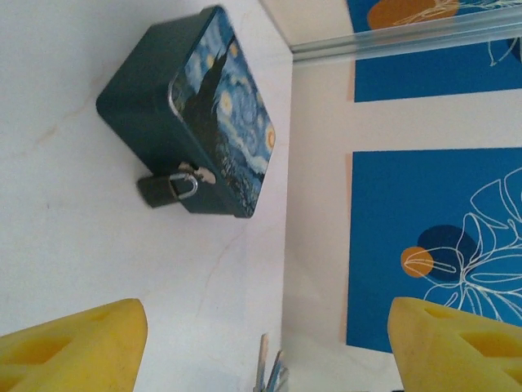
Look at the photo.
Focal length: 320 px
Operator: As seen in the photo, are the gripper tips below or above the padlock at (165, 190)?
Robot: below
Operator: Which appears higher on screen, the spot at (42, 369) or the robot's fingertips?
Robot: the robot's fingertips
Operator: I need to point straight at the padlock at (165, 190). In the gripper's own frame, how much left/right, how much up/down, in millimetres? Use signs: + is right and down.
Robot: [-91, 51]
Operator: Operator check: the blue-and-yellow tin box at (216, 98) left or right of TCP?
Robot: left
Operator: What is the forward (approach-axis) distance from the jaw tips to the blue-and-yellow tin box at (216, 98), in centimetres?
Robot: 21.8
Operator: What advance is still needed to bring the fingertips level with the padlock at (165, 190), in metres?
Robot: 0.197
